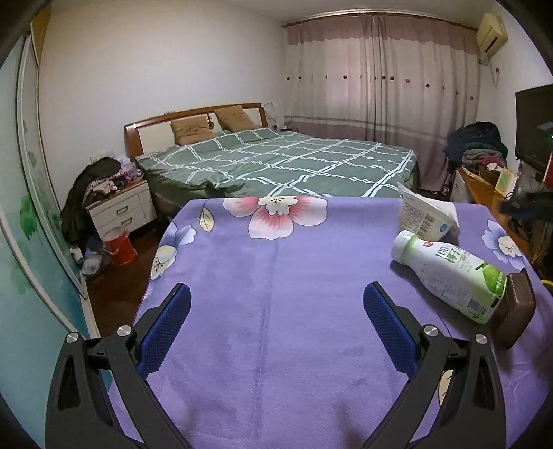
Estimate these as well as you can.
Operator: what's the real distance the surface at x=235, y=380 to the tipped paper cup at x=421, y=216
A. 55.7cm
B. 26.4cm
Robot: B
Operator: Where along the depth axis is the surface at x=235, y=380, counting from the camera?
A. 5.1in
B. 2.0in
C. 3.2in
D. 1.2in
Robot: A
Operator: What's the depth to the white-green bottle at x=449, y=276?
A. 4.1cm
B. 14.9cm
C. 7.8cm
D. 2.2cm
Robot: B
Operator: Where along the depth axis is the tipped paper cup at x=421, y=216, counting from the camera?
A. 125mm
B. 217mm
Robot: B
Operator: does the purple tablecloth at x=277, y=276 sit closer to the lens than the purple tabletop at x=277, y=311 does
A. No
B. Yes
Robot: A
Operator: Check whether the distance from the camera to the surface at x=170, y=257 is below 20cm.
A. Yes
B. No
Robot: B
